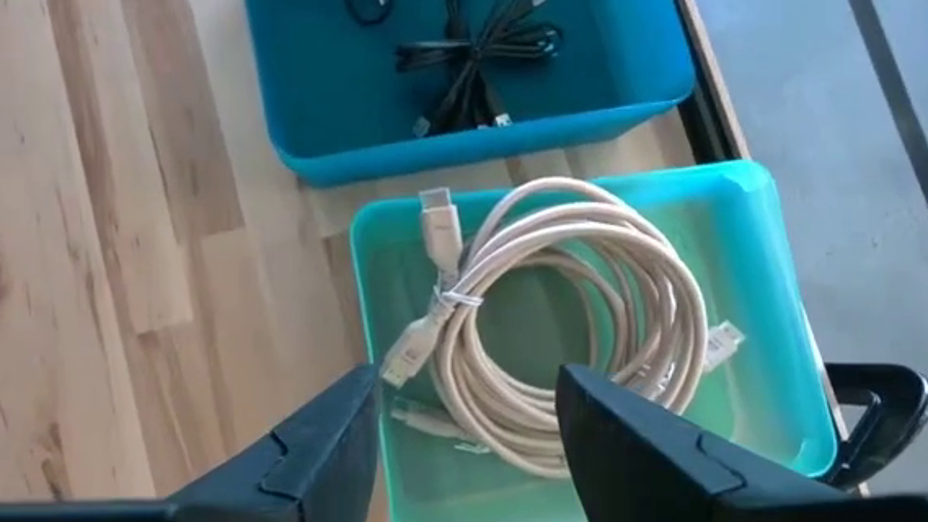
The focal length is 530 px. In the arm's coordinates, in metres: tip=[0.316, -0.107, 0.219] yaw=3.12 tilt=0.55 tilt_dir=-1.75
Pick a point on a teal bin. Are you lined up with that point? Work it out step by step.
Teal bin: pixel (759, 188)
Going straight down, the gripper lands at: (409, 388)
Offset right in the picture ≈ 0.209 m
Offset up in the picture ≈ 0.121 m
Picture right, in the arm's axes = (cos(yaw), sin(yaw)) = (cos(3.12), sin(3.12)) = (-1.000, 0.022)
Picture up, in the arm's axes = (-sin(yaw), cos(yaw)) = (-0.022, -1.000)
Move = offset right * picture right + offset up * picture up = 0.209 * (-1.000, 0.022) + 0.121 * (-0.022, -1.000) = (-0.212, -0.116) m
Goal = tip + move = (0.316, -0.107) + (-0.212, -0.116) = (0.104, -0.223) m
Distance to move = sqrt((-0.212)^2 + (-0.116)^2) = 0.242 m
Lined up (within 0.02 m)? 0.242 >= 0.02, so no
